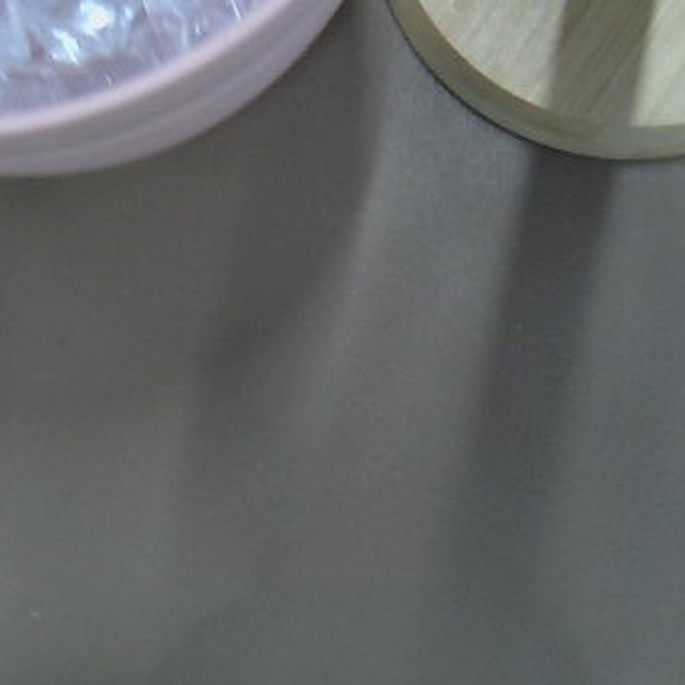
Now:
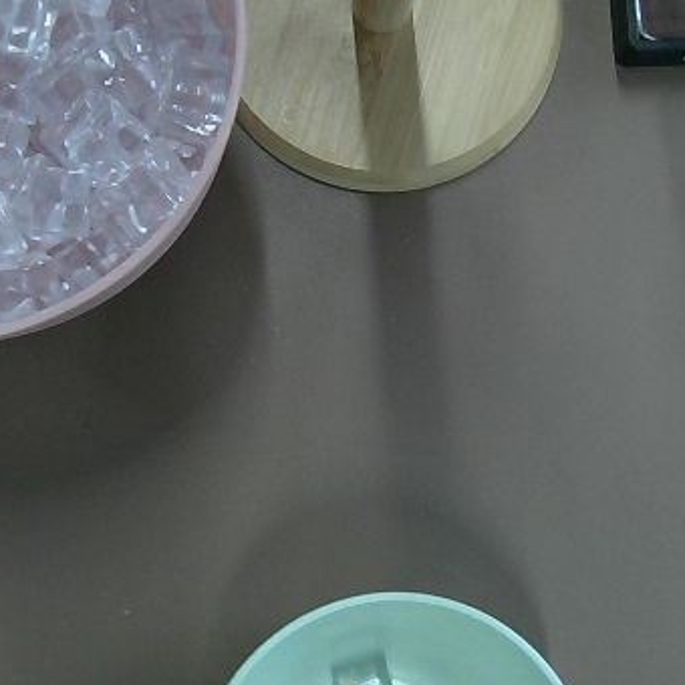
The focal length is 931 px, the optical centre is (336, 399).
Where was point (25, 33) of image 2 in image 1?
out of view
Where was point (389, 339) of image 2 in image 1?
[506, 351]
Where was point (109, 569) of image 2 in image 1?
[27, 548]
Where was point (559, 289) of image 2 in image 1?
out of view
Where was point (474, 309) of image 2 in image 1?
[638, 344]
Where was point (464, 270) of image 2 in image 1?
[640, 287]
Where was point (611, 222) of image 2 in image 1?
out of view
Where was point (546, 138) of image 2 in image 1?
out of view
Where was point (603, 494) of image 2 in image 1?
out of view
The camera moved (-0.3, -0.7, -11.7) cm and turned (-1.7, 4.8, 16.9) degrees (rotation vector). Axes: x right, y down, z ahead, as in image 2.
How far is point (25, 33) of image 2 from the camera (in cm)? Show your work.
In image 1: out of view, so can't triangulate
Estimated depth ≈ 33.7 cm
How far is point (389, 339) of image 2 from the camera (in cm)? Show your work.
In image 1: (506, 351)
Lens distortion: small
Corrected for the turn = (506, 351) rotated by (1.7, -4.8, -16.9) degrees = (403, 289)
Parallax in y = 289 - 339 = -50 px
Pixels from centre = 289 - 399 = -110 px
Depth = (focal length × move down - pixels from centre × move ahead) / parallax = (931 × (-0.7) - (-110) × (-11.7)) / (-50) = (-651.7 - 1287) / (-50) = -1938.7 / (-50) = 38.8 cm
